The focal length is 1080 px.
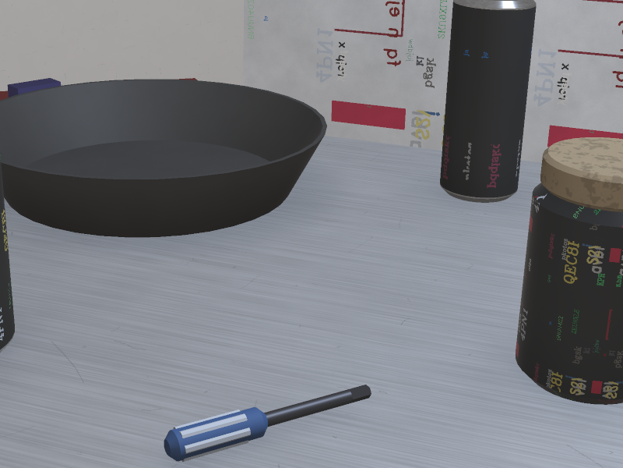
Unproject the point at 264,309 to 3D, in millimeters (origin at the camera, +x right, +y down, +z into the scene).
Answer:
(-25, 39, 565)

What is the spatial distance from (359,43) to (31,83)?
3.733 ft

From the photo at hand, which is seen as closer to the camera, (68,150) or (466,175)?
(466,175)

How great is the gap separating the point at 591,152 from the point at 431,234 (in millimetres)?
205

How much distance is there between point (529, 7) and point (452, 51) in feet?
0.186

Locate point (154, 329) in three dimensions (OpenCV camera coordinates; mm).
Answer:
(-78, 48, 540)

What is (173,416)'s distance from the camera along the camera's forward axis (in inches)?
18.27

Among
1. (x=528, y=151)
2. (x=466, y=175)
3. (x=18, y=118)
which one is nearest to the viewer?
(x=466, y=175)

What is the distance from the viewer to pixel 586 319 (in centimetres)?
46.3

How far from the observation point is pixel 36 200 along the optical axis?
647mm

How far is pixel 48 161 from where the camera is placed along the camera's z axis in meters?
0.770

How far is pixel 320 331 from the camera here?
54.2cm

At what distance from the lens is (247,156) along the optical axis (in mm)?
794

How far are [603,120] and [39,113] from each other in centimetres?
58.6

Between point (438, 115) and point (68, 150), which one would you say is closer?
point (68, 150)

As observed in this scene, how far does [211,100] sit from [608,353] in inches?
17.39

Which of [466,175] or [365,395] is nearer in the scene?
[365,395]

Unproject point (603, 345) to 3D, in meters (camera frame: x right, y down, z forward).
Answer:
(0.125, 0.048, 0.466)

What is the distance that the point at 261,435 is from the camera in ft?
1.460

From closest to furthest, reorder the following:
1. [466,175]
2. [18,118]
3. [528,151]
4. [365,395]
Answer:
[365,395] → [466,175] → [18,118] → [528,151]

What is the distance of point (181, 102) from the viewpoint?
0.830 meters

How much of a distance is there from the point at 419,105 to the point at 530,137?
0.123 meters

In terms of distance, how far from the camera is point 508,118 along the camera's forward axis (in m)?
0.703
